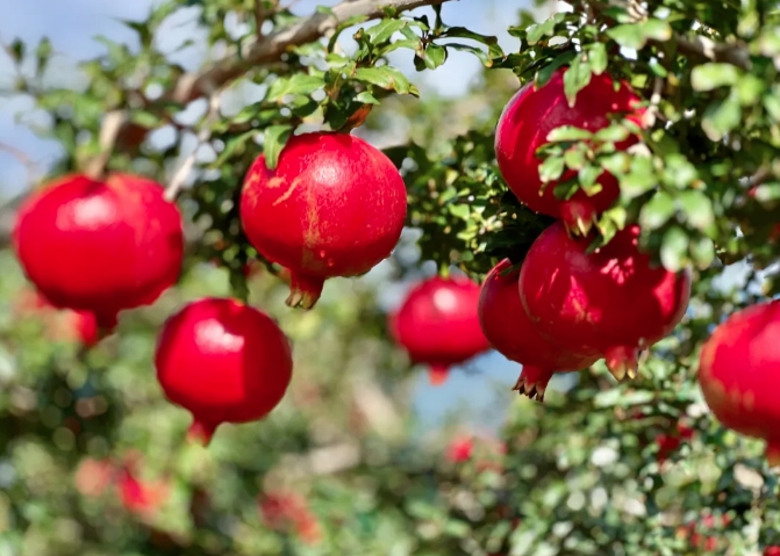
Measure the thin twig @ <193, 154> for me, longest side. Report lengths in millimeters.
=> Approximately 77 millimeters.
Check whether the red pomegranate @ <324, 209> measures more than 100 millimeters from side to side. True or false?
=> False.
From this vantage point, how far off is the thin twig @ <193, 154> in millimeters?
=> Approximately 987 millimeters.
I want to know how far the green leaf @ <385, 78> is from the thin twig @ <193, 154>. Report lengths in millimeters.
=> Approximately 226 millimeters.
